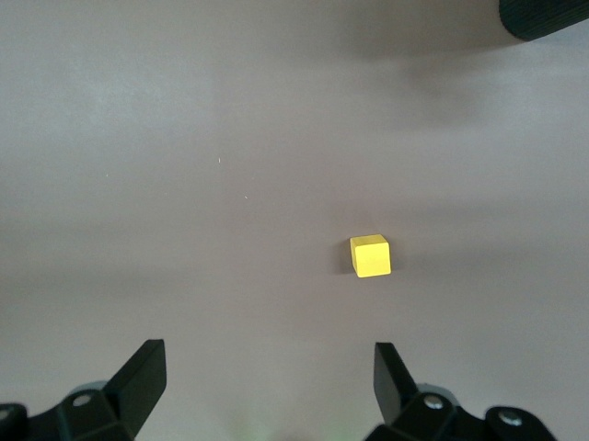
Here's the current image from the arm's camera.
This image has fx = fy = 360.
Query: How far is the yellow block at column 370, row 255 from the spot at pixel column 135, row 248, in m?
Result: 0.366 metres.
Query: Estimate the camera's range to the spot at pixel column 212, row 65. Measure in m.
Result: 0.499 metres.
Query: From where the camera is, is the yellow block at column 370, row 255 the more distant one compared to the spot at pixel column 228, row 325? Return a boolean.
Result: False
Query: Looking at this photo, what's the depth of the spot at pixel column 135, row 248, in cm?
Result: 56.5 centimetres.
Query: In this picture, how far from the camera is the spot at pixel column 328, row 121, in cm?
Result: 51.8 centimetres.
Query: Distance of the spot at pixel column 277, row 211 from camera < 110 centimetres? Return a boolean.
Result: True
